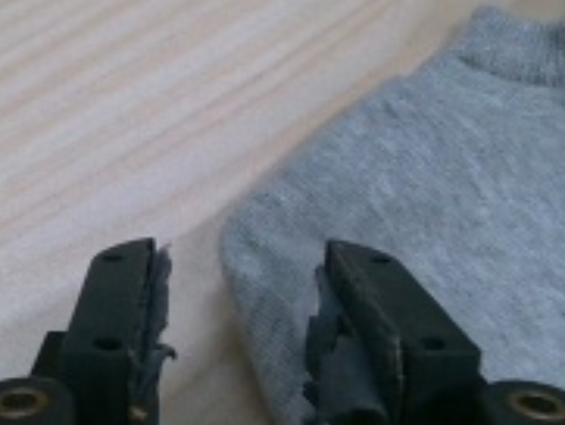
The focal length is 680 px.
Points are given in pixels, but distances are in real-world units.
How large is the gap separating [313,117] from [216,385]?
6.5 centimetres

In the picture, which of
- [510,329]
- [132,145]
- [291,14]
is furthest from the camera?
[291,14]

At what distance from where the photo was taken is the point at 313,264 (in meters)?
0.117

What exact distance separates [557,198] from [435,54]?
4.8 centimetres

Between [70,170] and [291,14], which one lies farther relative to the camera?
[291,14]

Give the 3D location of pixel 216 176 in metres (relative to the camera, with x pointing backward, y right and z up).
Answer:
(-0.143, -0.014, 0.007)

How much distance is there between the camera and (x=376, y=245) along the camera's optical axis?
126 millimetres

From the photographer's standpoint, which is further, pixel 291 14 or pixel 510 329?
pixel 291 14

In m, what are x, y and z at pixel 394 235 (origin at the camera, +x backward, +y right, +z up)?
(-0.128, 0.020, -0.004)

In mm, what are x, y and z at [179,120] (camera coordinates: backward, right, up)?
(-148, -23, 20)

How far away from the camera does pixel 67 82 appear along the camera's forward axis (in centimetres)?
14.8

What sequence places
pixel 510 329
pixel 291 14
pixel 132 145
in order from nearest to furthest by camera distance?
pixel 510 329
pixel 132 145
pixel 291 14

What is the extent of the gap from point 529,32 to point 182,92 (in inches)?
3.15

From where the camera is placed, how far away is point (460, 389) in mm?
73

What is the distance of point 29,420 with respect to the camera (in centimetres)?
6.2

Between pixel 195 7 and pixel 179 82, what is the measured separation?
0.075 feet

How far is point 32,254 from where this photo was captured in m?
0.127

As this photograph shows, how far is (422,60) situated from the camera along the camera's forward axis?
0.554ft

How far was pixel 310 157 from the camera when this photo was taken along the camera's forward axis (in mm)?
131

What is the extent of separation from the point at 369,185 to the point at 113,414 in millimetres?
75

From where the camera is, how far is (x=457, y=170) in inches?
5.47

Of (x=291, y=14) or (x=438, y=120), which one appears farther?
(x=291, y=14)

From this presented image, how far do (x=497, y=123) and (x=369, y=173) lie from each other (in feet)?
0.117
